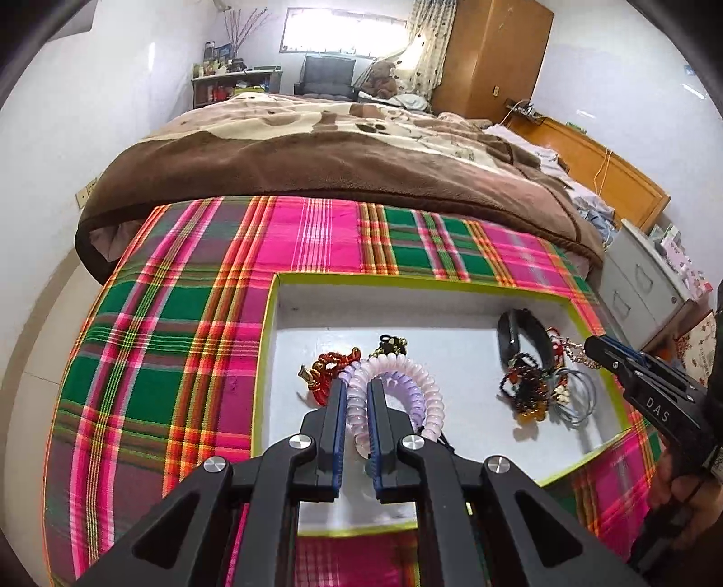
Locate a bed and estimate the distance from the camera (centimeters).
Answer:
(344,148), 61.6 centimeters

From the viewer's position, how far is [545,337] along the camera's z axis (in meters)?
0.202

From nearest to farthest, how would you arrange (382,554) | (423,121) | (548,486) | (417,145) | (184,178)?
(382,554) < (548,486) < (184,178) < (417,145) < (423,121)

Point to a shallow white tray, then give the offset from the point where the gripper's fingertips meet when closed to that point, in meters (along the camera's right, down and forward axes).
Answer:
[407,312], offset (0.037, -0.038, 0.077)

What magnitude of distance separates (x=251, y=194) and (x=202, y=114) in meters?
0.524

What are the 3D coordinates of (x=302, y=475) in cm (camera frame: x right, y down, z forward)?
(-1.6, 4.6, 6.9)

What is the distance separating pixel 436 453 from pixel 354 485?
0.079m

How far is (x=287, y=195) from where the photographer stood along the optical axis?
53.8 cm

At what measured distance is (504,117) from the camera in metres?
1.550

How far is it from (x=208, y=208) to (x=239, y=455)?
0.868ft

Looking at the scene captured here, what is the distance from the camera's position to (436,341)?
0.654 ft

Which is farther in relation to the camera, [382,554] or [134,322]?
[134,322]

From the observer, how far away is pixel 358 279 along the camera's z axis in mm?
188

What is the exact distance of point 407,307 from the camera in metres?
0.205

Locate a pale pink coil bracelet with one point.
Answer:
(407, 384)

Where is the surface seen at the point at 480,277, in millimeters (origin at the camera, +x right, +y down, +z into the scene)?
(125, -39, 264)

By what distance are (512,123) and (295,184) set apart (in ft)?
6.920

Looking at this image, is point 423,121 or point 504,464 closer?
point 504,464

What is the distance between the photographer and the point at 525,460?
145mm

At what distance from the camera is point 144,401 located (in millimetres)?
131

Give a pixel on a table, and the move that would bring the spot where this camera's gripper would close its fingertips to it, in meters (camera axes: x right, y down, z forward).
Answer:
(171, 325), offset (-0.136, -0.028, 0.040)
